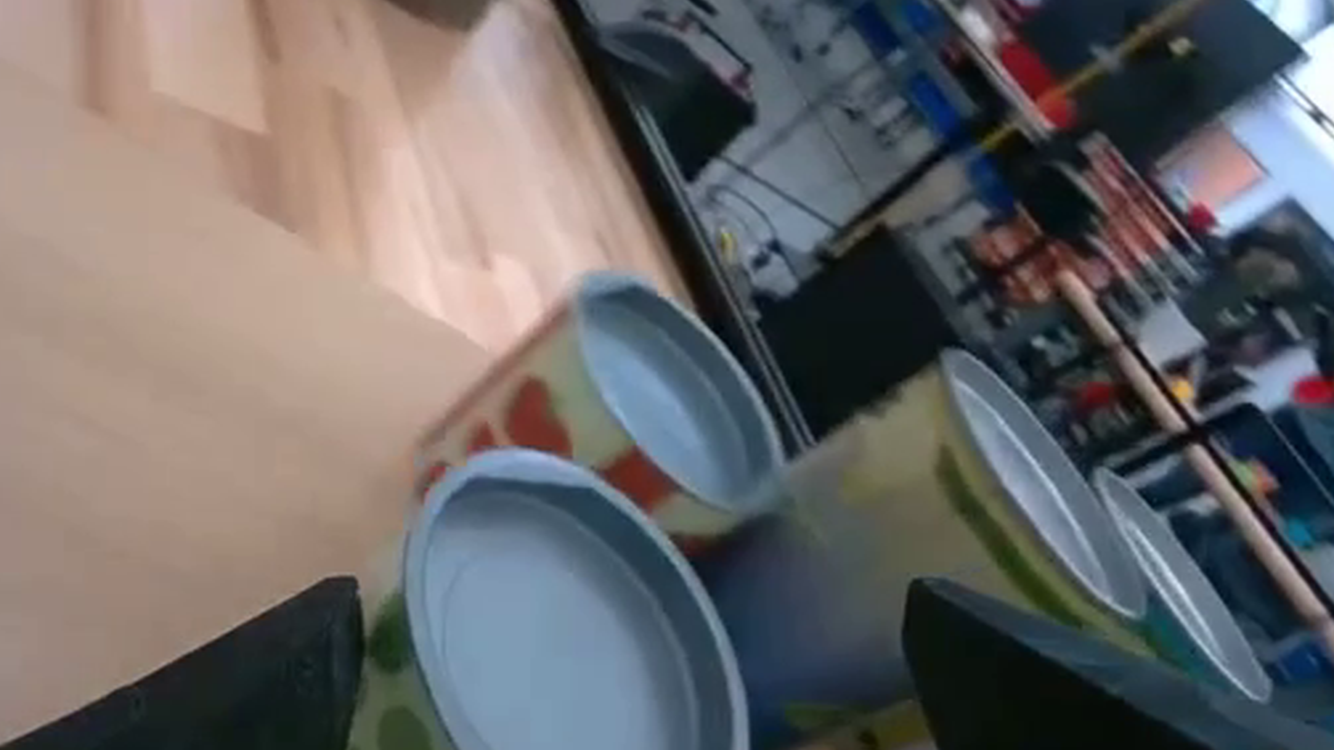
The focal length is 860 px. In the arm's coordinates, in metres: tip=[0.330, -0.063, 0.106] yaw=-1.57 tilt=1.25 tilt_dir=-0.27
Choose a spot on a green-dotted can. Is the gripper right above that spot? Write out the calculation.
Green-dotted can: at (571, 674)
Where the gripper would land: (539, 682)
Gap right in the image: about 0.006 m
Gap up in the image: about 0.003 m
Image right, in the arm's axes = (cos(yaw), sin(yaw)) = (cos(-1.57), sin(-1.57)) = (0.001, -1.000)
Image up, in the arm's axes = (-sin(yaw), cos(yaw)) = (1.000, 0.001)
Move = gap right * image right + gap up * image up = 0.006 * (0.001, -1.000) + 0.003 * (1.000, 0.001) = (0.003, -0.006) m
Target = tip + move = (0.330, -0.063) + (0.003, -0.006) = (0.333, -0.069) m
Distance to move = sqrt(0.003^2 + (-0.006)^2) = 0.007 m
Lined up (within 0.02 m)? 0.007 < 0.02, so yes
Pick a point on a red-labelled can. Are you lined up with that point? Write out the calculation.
Red-labelled can: at (659, 414)
Where the gripper would land: (539, 682)
Gap right in the image: about 0.030 m
Gap up in the image: about 0.078 m
Image right, in the arm's axes = (cos(yaw), sin(yaw)) = (cos(-1.57), sin(-1.57)) = (0.001, -1.000)
Image up, in the arm's axes = (-sin(yaw), cos(yaw)) = (1.000, 0.001)
Move = gap right * image right + gap up * image up = 0.030 * (0.001, -1.000) + 0.078 * (1.000, 0.001) = (0.078, -0.030) m
Target = tip + move = (0.330, -0.063) + (0.078, -0.030) = (0.408, -0.093) m
Distance to move = sqrt(0.078^2 + (-0.030)^2) = 0.084 m
Lined up (within 0.02 m)? 0.084 >= 0.02, so no
